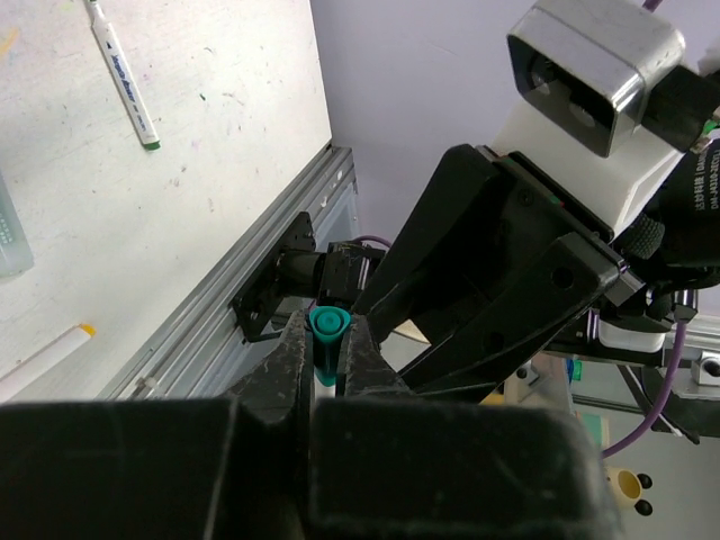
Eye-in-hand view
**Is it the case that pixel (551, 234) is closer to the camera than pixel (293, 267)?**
Yes

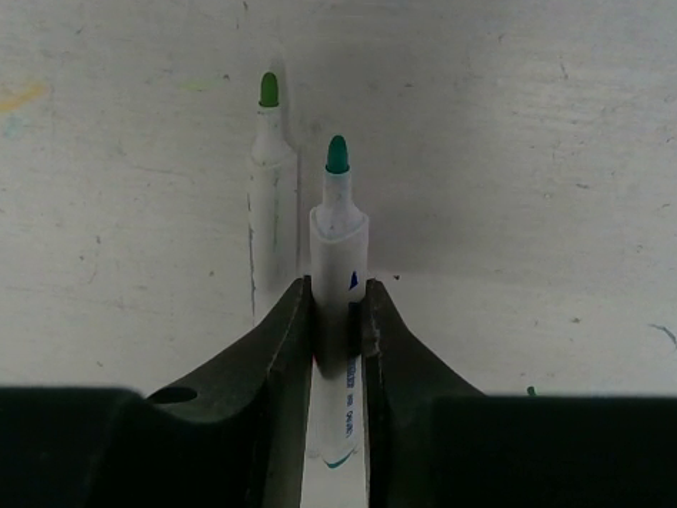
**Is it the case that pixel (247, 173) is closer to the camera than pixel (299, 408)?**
No

